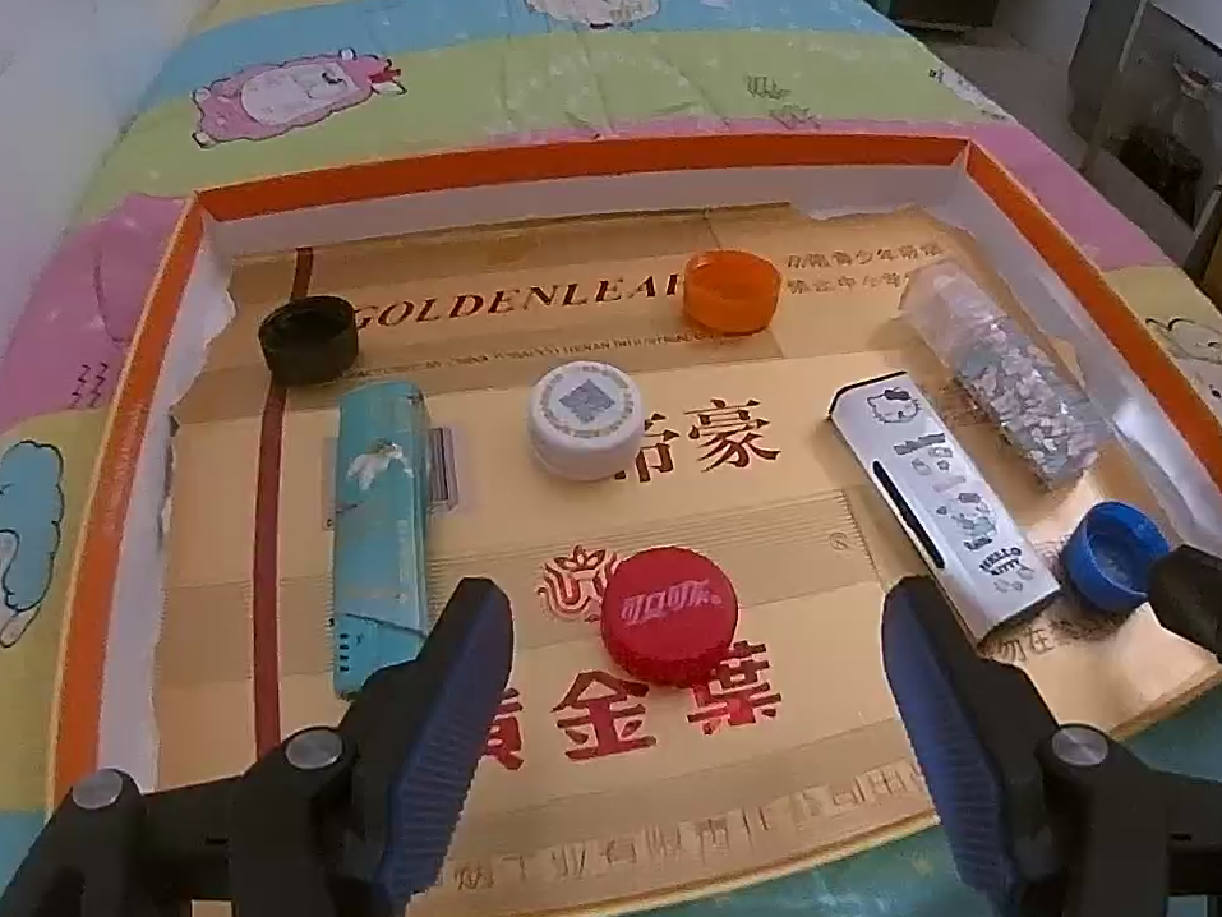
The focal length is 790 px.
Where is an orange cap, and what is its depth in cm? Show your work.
Pixel: (732, 290)
Edges: (679, 293), (780, 293)
Size in the image = 780 − 679 = 101 px
Actual size ≈ 3.1 cm
Distance from the camera = focal length × actual size / size in the image = 790 × 3.1 / 101 = 24.2 cm
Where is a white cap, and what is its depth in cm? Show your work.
Pixel: (588, 418)
Edges: (586, 362), (586, 482)
Size in the image = 482 − 362 = 120 px
Actual size ≈ 3.2 cm
Distance from the camera = focal length × actual size / size in the image = 790 × 3.2 / 120 = 21.1 cm
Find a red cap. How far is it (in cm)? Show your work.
Pixel: (671, 616)
Edges: (657, 684), (680, 547)
Size in the image = √((680 − 657)² + (684 − 547)²) = 139 px
Actual size ≈ 3.1 cm
Distance from the camera = focal length × actual size / size in the image = 790 × 3.1 / 139 = 17.6 cm
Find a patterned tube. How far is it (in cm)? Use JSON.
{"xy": [1013, 379], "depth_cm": 21.8}
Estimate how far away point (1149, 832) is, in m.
0.058
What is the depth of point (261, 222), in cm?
23.8
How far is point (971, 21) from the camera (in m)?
2.029
